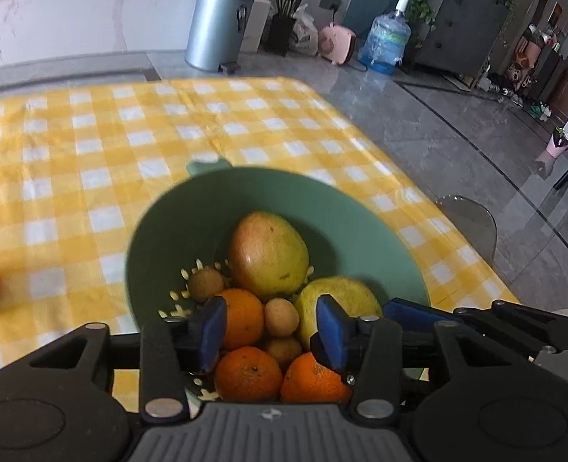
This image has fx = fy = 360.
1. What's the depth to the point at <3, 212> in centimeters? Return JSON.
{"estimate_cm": 25.7}
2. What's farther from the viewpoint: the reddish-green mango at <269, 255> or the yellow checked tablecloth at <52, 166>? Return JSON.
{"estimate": "yellow checked tablecloth"}
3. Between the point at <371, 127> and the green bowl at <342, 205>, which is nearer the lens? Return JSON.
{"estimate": "green bowl at <342, 205>"}
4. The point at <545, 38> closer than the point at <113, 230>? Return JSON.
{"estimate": false}
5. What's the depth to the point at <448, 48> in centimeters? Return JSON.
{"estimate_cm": 249.7}
